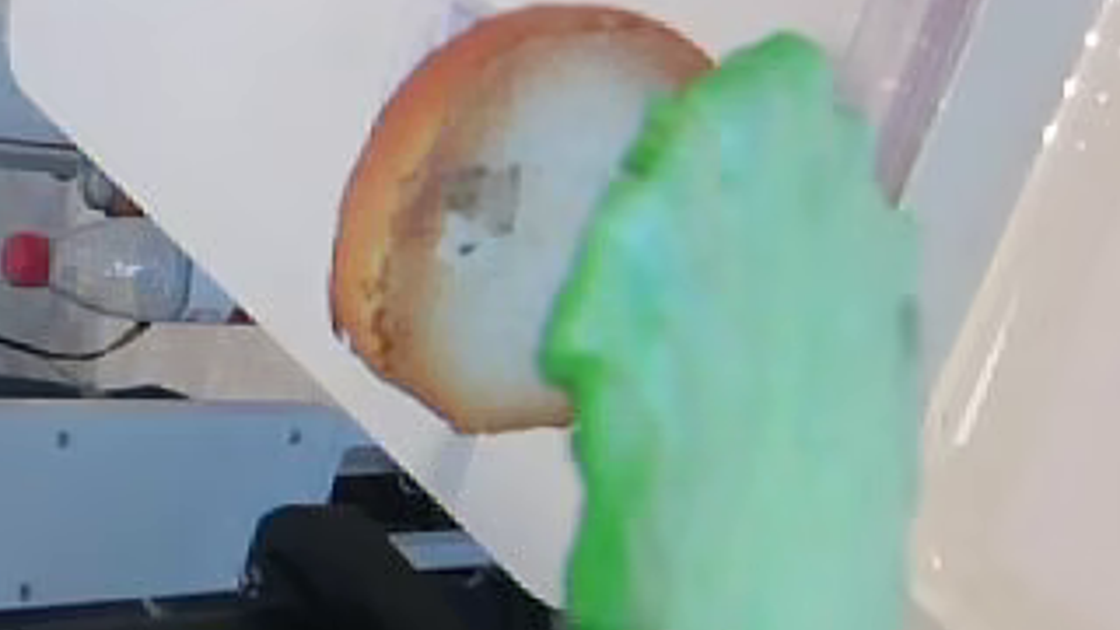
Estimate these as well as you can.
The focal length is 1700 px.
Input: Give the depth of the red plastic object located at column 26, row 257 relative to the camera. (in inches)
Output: Roughly 39.9 inches
